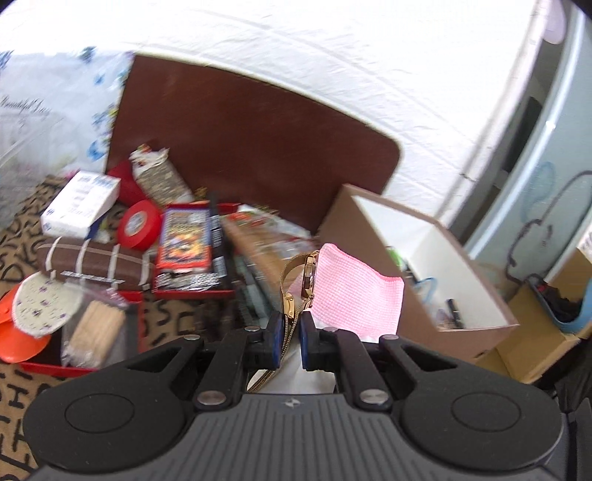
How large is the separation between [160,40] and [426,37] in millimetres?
465

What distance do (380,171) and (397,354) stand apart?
442 mm

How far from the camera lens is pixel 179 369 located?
0.070 meters

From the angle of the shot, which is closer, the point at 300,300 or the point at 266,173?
the point at 300,300

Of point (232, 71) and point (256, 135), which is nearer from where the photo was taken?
point (232, 71)

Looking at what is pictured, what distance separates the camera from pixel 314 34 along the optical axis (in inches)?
13.52

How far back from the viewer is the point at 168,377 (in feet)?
0.212

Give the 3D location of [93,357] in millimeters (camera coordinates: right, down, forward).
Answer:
(-184, 99, 192)

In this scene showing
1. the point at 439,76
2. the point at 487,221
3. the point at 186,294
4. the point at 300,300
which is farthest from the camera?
the point at 487,221

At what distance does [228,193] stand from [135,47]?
0.318 metres

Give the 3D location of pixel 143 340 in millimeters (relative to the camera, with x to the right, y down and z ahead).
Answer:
(-154, 93, 245)

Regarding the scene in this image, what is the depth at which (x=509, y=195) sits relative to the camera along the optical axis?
21.62 inches

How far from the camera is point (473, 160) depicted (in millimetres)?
507

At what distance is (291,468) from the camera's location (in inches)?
1.51

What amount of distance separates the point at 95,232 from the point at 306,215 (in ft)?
1.167

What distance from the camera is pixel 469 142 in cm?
49.3

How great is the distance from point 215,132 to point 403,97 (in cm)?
34.5

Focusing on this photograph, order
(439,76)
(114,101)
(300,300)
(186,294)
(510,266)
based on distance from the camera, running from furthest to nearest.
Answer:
(510,266)
(439,76)
(114,101)
(186,294)
(300,300)

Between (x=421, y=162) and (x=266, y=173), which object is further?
(x=421, y=162)

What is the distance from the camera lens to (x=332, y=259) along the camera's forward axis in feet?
0.580

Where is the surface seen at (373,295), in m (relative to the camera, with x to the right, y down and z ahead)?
(0.053, 0.029, 0.170)

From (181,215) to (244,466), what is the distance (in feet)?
1.117

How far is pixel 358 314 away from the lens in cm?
16.0
